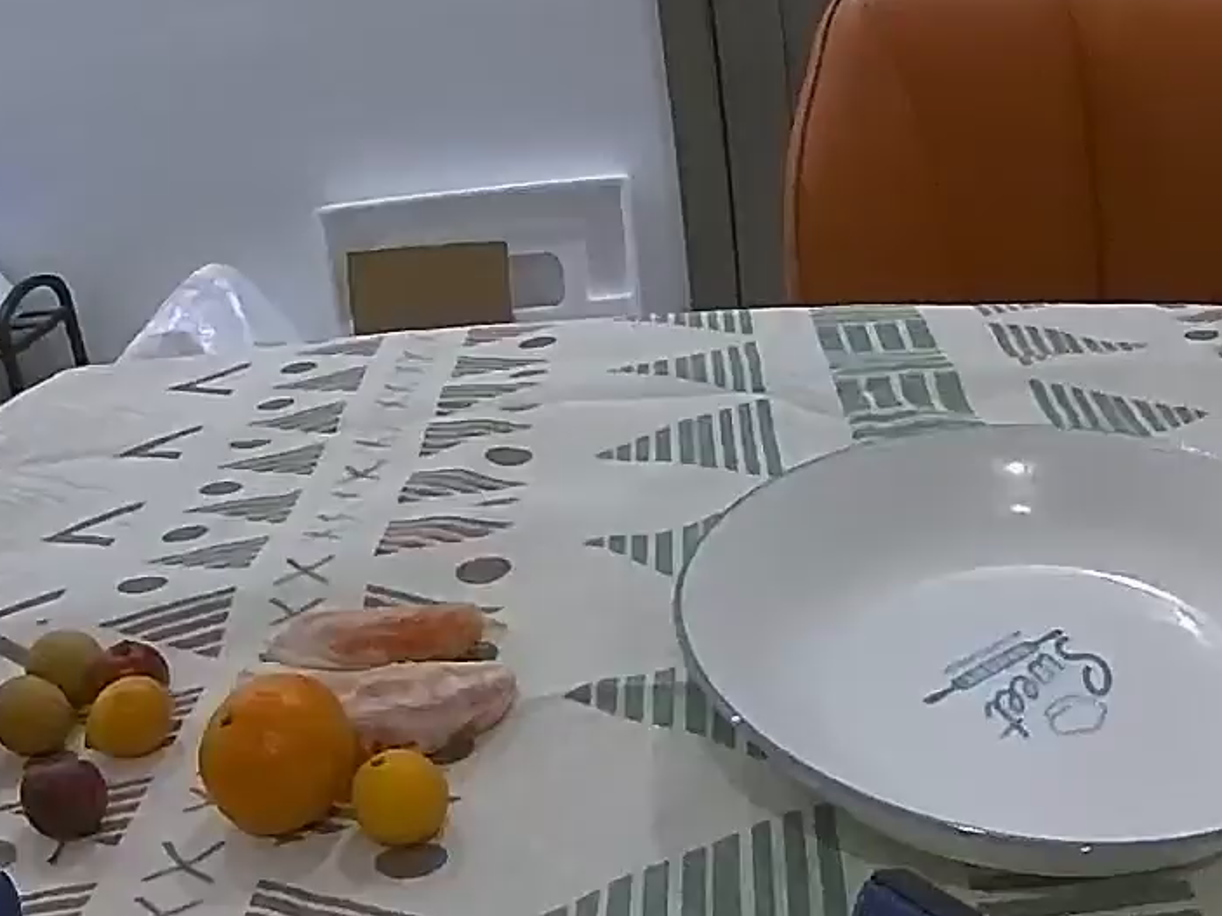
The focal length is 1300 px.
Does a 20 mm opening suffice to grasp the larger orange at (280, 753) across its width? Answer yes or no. No.
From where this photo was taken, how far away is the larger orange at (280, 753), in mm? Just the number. 328
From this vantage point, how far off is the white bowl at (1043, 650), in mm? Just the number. 343
